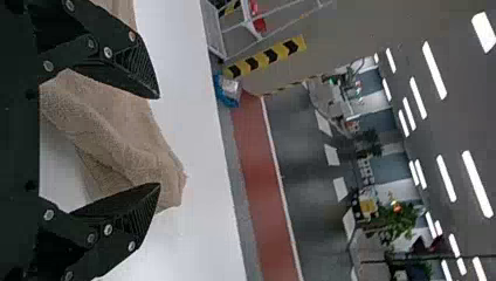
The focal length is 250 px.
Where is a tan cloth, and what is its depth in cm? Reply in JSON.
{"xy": [97, 121], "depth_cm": 24.3}
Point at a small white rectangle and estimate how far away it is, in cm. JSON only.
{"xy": [481, 24], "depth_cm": 312.2}
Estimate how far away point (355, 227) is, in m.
7.33
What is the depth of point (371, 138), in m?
13.59
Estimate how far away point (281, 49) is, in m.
2.19
